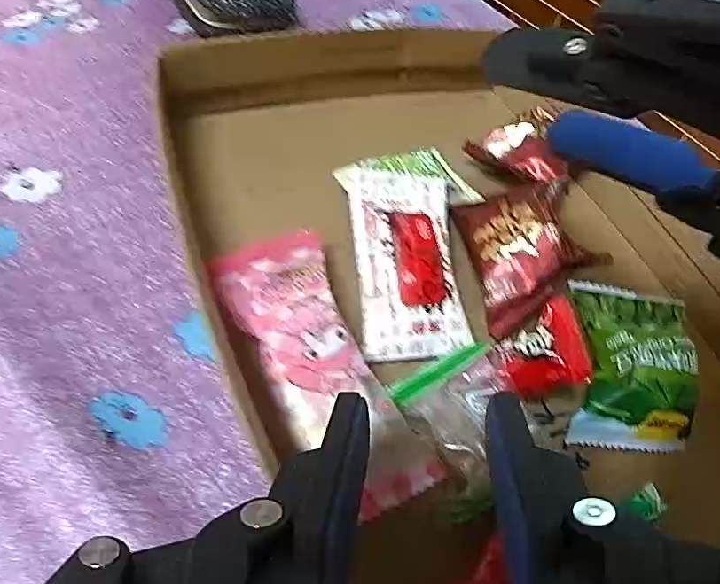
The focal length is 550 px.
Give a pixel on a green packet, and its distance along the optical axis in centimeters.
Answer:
(641, 370), 16.4 centimeters

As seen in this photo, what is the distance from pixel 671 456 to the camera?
175 mm

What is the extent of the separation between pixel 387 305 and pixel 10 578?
15.1cm

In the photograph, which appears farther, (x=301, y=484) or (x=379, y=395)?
(x=379, y=395)

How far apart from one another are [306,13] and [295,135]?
0.428ft

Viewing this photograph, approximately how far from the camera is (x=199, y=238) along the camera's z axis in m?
0.201

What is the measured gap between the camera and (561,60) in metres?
0.118

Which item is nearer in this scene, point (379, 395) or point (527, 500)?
point (527, 500)

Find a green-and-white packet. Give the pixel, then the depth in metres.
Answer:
[406,168], 0.214 metres

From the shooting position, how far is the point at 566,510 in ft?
0.253

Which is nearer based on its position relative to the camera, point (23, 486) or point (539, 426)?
point (23, 486)

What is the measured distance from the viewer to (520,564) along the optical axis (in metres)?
0.073

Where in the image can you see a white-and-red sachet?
(410, 273)

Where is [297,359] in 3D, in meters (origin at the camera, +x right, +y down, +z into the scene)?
(-0.018, 0.019, 0.156)

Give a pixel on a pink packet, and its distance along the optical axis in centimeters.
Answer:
[291, 326], 16.0 centimeters

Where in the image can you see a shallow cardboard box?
(255, 131)

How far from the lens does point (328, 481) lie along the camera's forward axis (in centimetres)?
9.2

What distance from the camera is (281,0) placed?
0.281 meters

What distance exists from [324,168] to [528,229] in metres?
0.095

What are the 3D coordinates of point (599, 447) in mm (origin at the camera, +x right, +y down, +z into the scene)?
(83, 56, 173)

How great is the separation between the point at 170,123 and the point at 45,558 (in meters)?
0.182

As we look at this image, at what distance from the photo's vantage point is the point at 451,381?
16.4cm
